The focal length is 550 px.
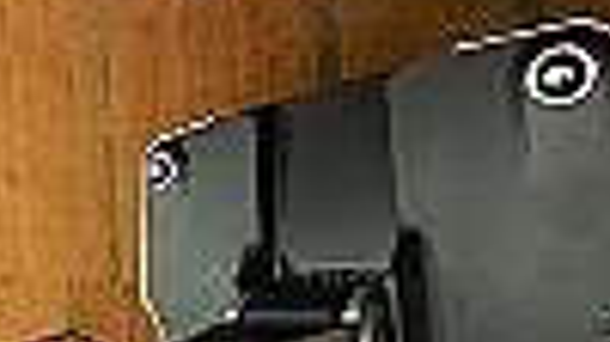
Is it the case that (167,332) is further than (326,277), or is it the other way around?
(167,332)

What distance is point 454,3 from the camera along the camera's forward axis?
852 millimetres

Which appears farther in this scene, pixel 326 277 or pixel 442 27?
pixel 442 27

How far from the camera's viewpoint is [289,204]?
697mm

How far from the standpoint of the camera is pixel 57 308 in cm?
141.2

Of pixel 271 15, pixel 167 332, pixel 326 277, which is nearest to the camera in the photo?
pixel 326 277

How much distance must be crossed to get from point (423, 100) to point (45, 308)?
127.6cm

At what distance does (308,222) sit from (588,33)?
0.35 m

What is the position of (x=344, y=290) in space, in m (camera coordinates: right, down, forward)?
(0.037, 0.114, 0.524)

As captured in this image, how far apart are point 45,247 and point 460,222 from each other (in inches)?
48.87

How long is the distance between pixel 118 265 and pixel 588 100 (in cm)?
106.9

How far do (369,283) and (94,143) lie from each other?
97.9 centimetres

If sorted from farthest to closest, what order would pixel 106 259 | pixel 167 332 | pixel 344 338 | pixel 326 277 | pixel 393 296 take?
1. pixel 106 259
2. pixel 167 332
3. pixel 326 277
4. pixel 393 296
5. pixel 344 338

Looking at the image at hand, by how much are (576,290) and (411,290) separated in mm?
147

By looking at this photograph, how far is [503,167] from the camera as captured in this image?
1.770 ft

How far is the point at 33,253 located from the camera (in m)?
1.47

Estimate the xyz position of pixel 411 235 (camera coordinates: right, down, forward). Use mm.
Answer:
(109, 67, 576)

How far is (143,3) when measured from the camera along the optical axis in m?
1.21

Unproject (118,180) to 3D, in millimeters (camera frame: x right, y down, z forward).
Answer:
(-436, 22, 1266)

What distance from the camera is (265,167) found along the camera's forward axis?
2.341 feet

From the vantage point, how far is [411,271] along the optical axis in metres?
0.57

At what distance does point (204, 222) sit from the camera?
29.46 inches
